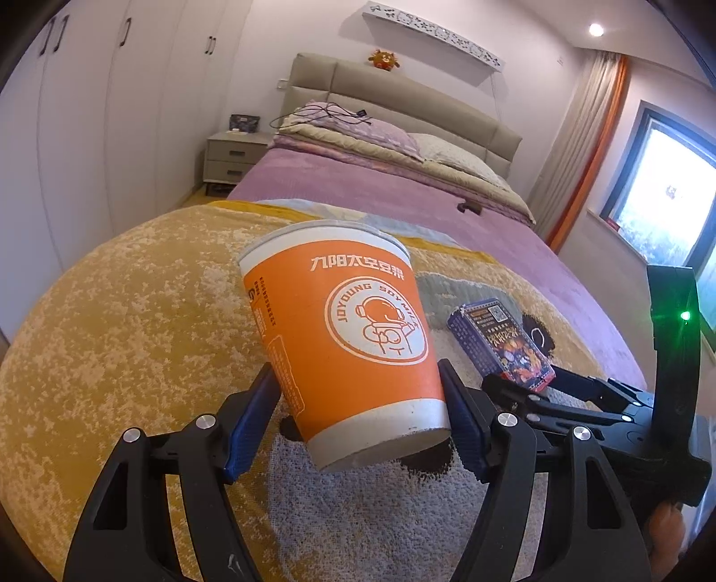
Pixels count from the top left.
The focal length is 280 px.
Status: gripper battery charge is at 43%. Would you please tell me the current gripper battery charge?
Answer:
The gripper battery charge is at 43%.
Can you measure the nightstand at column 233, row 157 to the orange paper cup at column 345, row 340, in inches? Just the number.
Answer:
77.9
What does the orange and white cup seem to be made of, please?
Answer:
The cup seems to be made of paper.
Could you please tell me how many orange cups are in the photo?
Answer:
One orange cup
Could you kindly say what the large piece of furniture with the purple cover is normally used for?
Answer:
Sleeping or resting
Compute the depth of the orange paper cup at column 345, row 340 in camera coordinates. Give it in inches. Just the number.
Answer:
3.5
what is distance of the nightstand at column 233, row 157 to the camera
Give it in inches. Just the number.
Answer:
62.3
